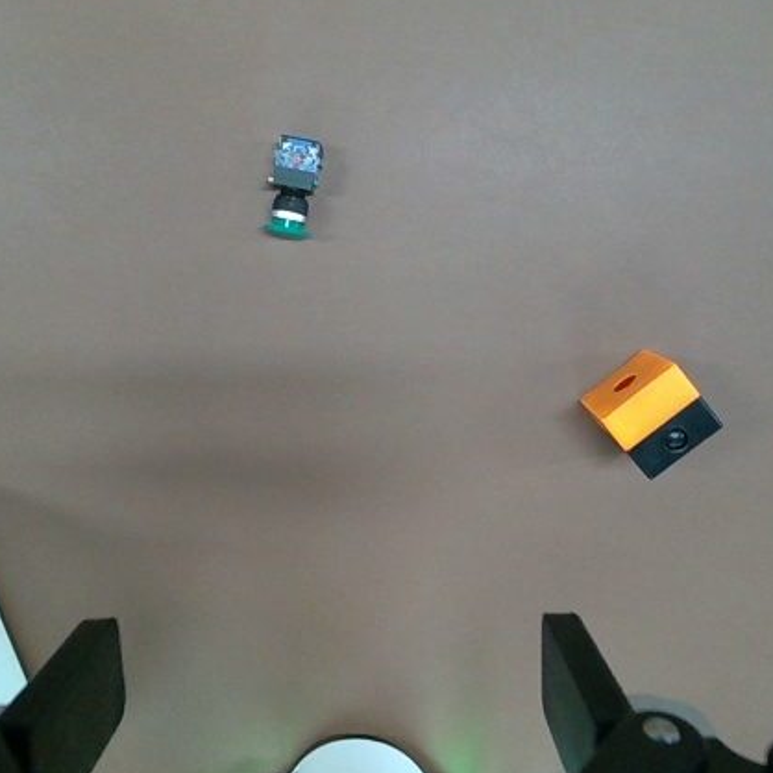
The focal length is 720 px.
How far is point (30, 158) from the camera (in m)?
0.607
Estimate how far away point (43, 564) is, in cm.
67.7
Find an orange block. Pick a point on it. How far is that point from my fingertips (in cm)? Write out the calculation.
Where the fingertips would meet: pixel (332, 627), depth ~ 16.4 cm
Orange block: pixel (648, 391), depth ~ 54.8 cm
Ahead = object depth - fingertip depth = 54.8 - 16.4 = 38.4 cm
Right of the fingertips ~ 21.7 cm
Down from the fingertips ~ -4.1 cm
Total distance = sqrt(ahead**2 + right**2 + down**2) = sqrt(38.4**2 + 21.7**2 + (-4.1)**2) = 44.3 cm
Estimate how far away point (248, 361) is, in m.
0.634
